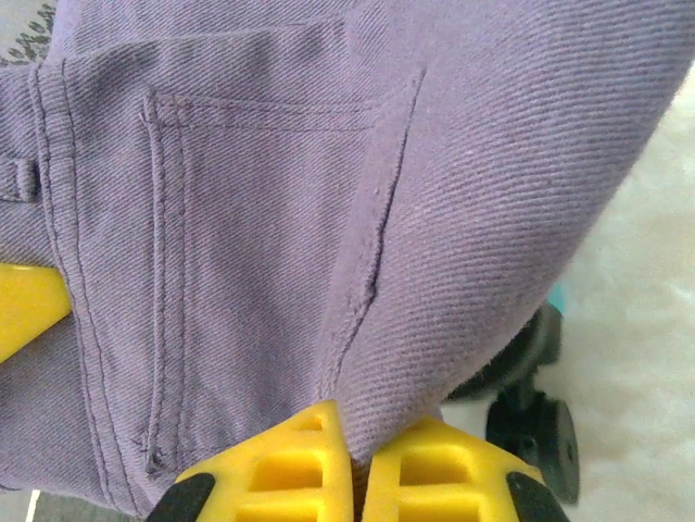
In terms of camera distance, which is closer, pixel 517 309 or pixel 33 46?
pixel 517 309

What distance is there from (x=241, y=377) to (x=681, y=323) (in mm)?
259

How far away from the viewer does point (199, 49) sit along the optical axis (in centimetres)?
13.4

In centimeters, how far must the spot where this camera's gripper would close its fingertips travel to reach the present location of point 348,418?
2.1

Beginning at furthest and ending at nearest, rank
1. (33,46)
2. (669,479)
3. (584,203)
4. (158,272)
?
(33,46) > (669,479) > (158,272) > (584,203)

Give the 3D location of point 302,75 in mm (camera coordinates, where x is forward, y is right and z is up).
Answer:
(140, -15, 62)

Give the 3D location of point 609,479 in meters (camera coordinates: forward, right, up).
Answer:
(0.253, 0.157, -0.127)

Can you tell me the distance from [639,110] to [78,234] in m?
0.154

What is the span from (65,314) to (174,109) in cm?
8.1

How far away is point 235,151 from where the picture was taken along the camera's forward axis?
141 mm

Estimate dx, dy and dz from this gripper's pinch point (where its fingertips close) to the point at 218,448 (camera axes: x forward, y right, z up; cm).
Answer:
(5.3, -4.5, -2.8)

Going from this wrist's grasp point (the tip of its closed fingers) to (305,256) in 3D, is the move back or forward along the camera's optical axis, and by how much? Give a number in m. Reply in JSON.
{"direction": "forward", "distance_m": 0.051}

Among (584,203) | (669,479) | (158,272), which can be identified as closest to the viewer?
(584,203)

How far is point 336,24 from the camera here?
14.1 cm

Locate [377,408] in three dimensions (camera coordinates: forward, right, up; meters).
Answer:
(0.070, 0.005, -0.023)

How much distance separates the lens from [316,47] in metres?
0.140

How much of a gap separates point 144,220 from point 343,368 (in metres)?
0.095

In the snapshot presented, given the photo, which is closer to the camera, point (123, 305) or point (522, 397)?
point (123, 305)

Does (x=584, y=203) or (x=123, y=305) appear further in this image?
(x=123, y=305)

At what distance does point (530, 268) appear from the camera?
65 mm

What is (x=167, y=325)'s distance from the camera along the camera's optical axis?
0.469ft

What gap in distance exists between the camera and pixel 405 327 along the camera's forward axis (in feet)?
0.227

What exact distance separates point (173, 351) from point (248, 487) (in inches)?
3.67

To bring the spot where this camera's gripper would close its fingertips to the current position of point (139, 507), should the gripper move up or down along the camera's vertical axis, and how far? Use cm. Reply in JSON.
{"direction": "down", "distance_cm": 5.1}

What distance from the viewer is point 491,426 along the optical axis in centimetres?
25.5

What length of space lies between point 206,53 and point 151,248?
65 millimetres

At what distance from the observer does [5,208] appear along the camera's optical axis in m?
0.140
